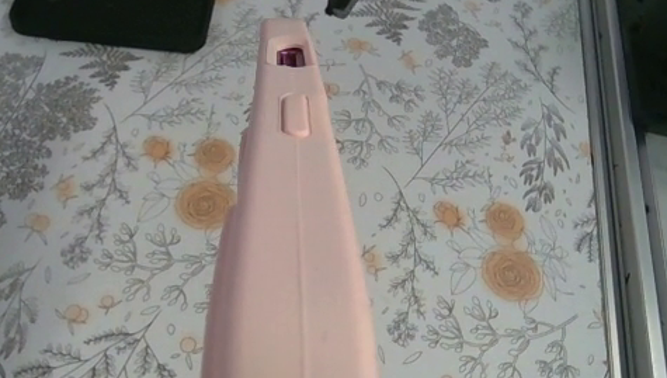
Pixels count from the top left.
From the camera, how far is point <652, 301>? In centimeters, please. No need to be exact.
41 centimeters

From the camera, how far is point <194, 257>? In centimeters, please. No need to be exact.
37 centimeters

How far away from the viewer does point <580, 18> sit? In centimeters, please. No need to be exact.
57 centimeters

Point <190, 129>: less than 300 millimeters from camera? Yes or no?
no

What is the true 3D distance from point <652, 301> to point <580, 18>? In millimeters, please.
274 millimeters

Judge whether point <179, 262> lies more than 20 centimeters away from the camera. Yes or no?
yes

